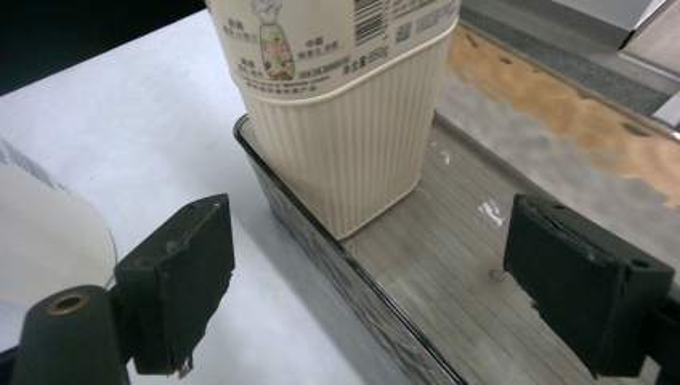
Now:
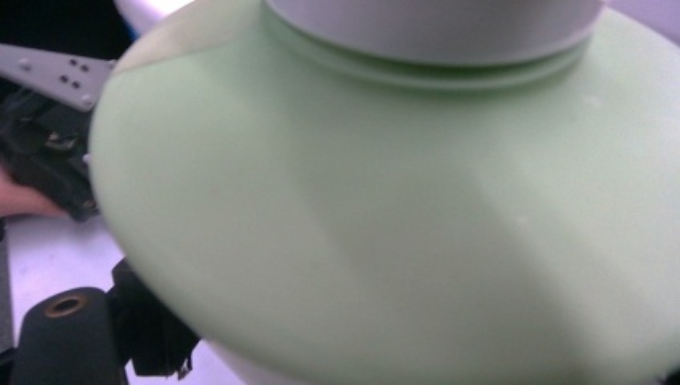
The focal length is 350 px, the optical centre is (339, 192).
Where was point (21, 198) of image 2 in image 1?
out of view
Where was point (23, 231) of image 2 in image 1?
out of view
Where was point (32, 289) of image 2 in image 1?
out of view
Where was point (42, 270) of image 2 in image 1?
out of view
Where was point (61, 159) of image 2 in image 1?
out of view
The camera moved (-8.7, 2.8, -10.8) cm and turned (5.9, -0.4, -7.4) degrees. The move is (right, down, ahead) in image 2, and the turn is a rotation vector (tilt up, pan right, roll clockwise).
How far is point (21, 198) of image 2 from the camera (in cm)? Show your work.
Same point in image 1: out of view, so can't triangulate
Depth by eye ≈ 26.7 cm
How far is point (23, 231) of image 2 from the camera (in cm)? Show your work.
Same point in image 1: out of view, so can't triangulate
Depth by eye ≈ 30.8 cm
